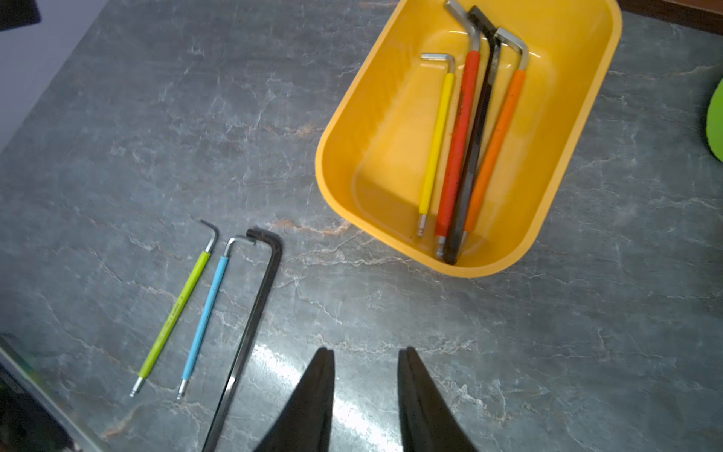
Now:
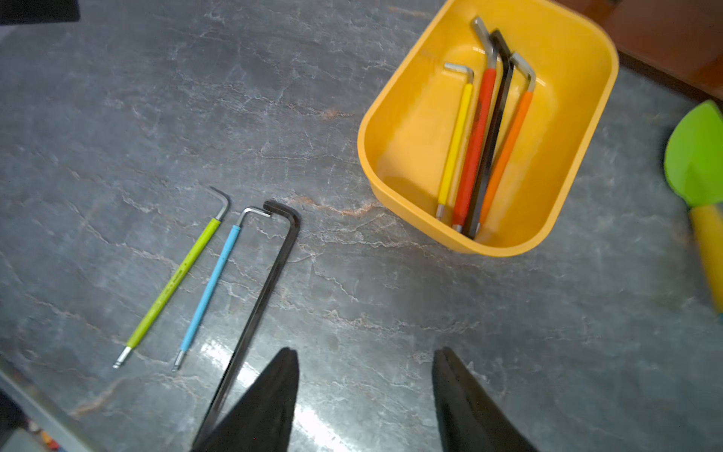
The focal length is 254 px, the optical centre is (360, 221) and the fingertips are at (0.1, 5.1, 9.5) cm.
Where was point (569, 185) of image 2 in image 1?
[555, 185]
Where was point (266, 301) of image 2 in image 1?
[255, 328]
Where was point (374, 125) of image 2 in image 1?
[335, 142]
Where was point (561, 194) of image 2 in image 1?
[545, 198]
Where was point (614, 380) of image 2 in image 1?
[643, 403]
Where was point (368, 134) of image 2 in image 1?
[329, 155]
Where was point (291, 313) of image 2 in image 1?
[278, 339]
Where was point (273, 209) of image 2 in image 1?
[255, 236]
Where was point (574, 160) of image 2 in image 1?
[563, 153]
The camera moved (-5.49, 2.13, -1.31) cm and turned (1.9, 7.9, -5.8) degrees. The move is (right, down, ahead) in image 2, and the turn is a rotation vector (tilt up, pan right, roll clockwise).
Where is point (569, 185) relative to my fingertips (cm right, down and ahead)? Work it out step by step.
Match in image 1: (555, 185)
Lens distortion: small
Without the rotation = (555, 185) rotated by (-1.9, -7.9, 5.8) degrees = (506, 213)
Shift in x = 506 - 569 = -63 px
Pixels from centre = 506 - 360 = 146 px
Depth = (focal length × move right - pixels from centre × move ahead) / shift = (254 × (-5.49) - 146 × (-1.31)) / (-63) = (-1394.46 - (-191.26)) / (-63) = -1203.2 / (-63) = 19.1 cm
Right of the camera ≈ 15.7 cm
Down from the camera ≈ -2.5 cm
From the fingertips = (right, down, depth) - fingertips = (15.7, -2.5, 19.1) - (0.1, 5.1, 9.5) = (15.6, -7.6, 9.6) cm
Between the fingers? no
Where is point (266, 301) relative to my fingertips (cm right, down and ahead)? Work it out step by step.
Match in image 1: (255, 328)
Lens distortion: small
Without the rotation = (255, 328) rotated by (-1.9, -7.9, 5.8) degrees = (197, 332)
Shift in x = 197 - 266 = -69 px
Pixels from centre = 197 - 360 = -163 px
Depth = (focal length × move right - pixels from centre × move ahead) / shift = (254 × (-5.49) - (-163) × (-1.31)) / (-69) = (-1394.46 - 213.53) / (-69) = -1607.99 / (-69) = 23.3 cm
Right of the camera ≈ -8.6 cm
Down from the camera ≈ 6.8 cm
From the fingertips = (right, down, depth) - fingertips = (-8.6, 6.8, 23.3) - (0.1, 5.1, 9.5) = (-8.7, 1.7, 13.8) cm
Between the fingers? no
